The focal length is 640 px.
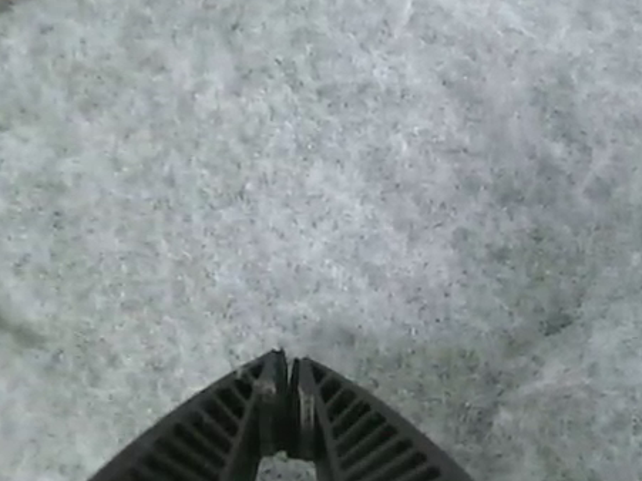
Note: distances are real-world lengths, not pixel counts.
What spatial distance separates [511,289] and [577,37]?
0.07 metres

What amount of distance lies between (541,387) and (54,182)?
124 mm

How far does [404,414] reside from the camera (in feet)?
0.48

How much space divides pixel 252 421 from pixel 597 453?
0.09m

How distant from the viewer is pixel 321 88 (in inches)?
6.43

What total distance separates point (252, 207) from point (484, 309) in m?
0.06

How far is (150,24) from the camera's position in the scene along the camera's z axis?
161mm

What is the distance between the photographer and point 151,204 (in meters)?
0.15

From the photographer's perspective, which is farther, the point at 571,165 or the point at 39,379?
the point at 571,165

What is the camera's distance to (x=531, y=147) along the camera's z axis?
0.17 metres

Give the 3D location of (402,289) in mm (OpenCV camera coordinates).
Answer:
(20, 12, 154)

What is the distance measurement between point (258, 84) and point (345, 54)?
0.02 metres

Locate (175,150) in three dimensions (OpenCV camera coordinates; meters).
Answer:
(-0.034, -0.021, 0.155)

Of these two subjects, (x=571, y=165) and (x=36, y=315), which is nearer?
(x=36, y=315)

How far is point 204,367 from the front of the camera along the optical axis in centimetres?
14.4

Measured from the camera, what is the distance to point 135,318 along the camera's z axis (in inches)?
5.69

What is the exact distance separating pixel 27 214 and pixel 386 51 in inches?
3.76

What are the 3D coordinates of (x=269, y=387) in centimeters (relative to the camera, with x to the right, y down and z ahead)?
(-1.0, 2.7, 11.8)

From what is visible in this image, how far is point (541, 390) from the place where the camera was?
0.497ft

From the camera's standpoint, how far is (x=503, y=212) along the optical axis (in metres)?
0.16

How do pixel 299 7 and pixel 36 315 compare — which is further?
pixel 299 7
